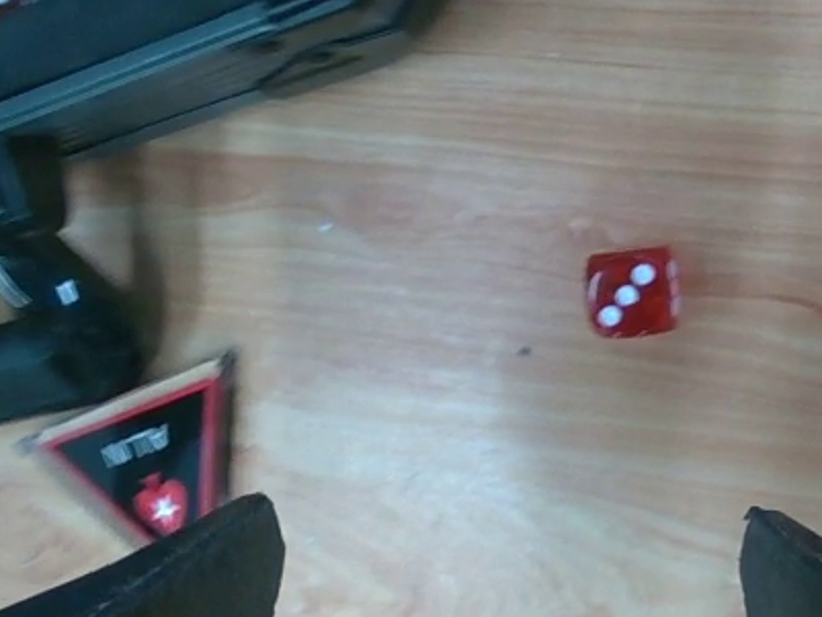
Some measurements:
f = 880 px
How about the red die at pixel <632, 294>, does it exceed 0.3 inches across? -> Yes
